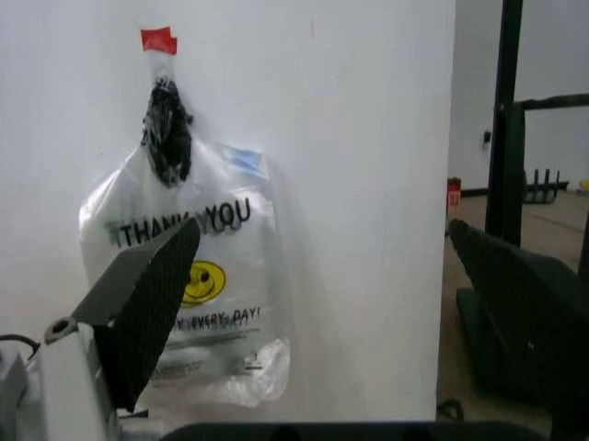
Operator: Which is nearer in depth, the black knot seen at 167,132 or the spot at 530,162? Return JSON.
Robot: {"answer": "black knot seen at 167,132"}
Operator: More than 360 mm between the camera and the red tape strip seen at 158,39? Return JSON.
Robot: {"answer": true}
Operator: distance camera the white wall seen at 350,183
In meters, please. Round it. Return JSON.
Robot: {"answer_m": 0.56}
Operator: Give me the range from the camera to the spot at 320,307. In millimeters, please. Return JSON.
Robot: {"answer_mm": 598}
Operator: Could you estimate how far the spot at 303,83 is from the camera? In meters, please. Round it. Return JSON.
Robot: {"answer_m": 0.52}
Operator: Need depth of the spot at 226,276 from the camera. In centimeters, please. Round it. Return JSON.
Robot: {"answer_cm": 53}
